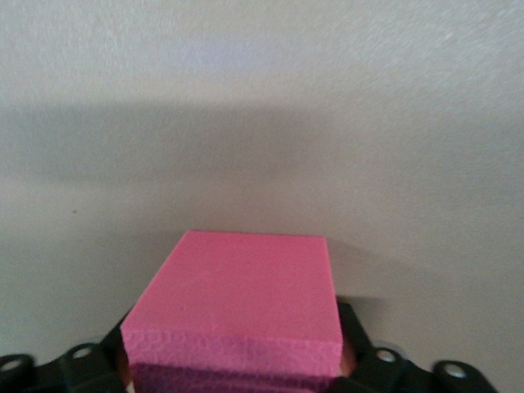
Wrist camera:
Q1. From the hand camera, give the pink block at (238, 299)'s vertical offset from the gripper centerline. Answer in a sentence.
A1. That's 37 mm up, gripper frame.

